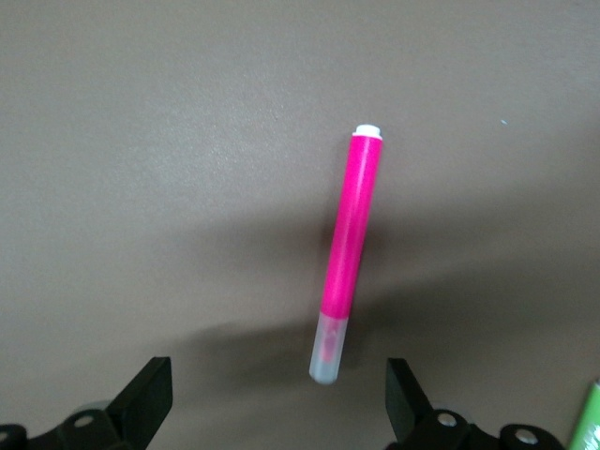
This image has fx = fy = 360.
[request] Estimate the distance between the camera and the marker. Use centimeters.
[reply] 17.5
